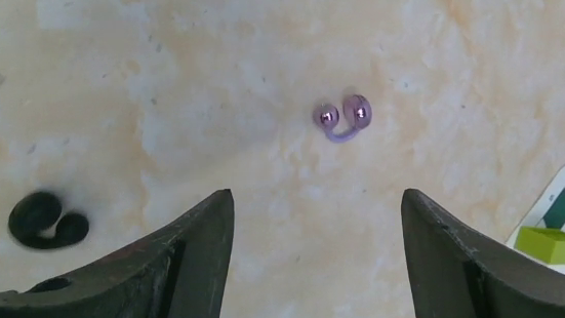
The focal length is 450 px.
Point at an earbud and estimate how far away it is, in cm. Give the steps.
Position in the image: (357, 109)
Edge pixels: (320, 127), (371, 111)
Apparent size = √((371 - 320)² + (127 - 111)²) = 53 px
Real size ≈ 2.7 cm
Distance from the camera = focal length · real size / apparent size = 450 · 2.7 / 53 = 22.9 cm
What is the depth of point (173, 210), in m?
0.200
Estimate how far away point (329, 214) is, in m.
0.251
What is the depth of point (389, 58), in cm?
24.9
